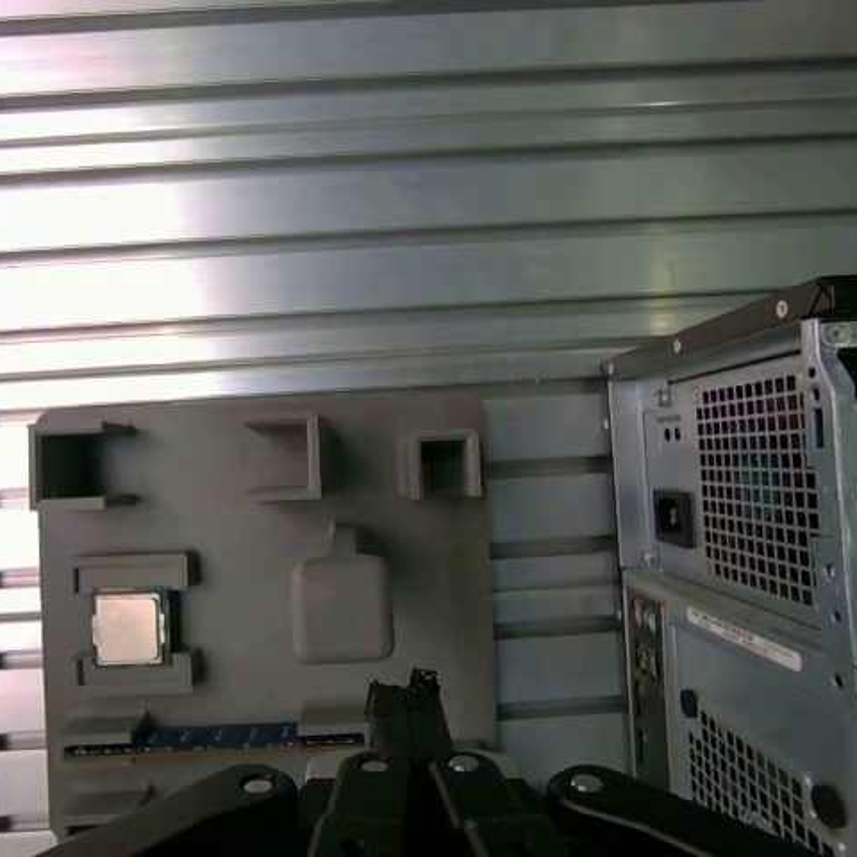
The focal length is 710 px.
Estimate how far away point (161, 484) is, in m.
0.345
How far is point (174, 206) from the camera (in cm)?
35.5
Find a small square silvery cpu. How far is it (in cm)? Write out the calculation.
Location: (127, 624)
Endpoints: (91, 629), (165, 629)
Span in the image = 165 − 91 = 74 px
Real span ≈ 3.4 cm
Depth = focal length × real span ÷ span in the image = 710 × 3.4 ÷ 74 = 32.6 cm
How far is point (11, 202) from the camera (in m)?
0.355
